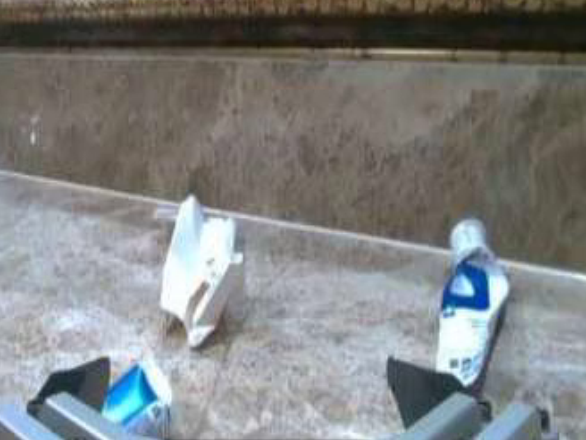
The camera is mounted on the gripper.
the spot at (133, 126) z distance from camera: 62.8 cm.
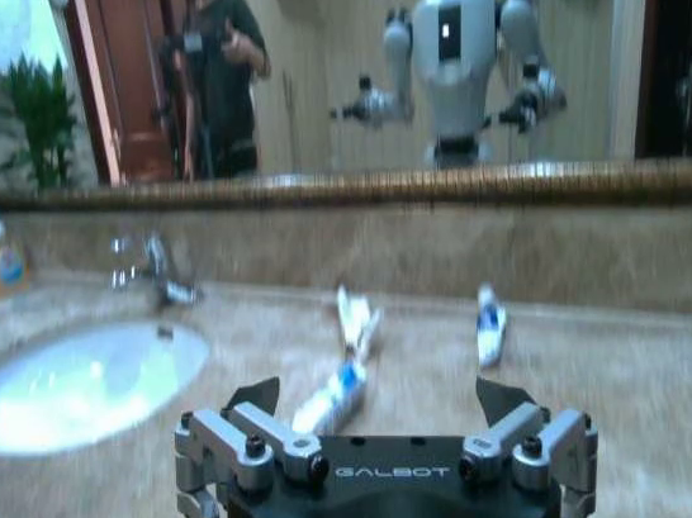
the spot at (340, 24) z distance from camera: 328.2 cm.
